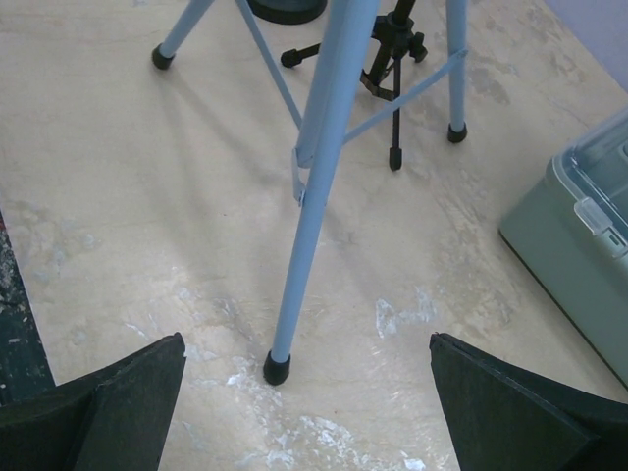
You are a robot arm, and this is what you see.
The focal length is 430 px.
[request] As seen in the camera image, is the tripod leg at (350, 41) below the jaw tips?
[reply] no
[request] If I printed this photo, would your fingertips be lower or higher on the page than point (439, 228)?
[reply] lower
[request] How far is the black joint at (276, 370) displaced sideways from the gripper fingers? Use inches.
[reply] 0.9 left
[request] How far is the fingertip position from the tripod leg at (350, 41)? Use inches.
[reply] 5.4
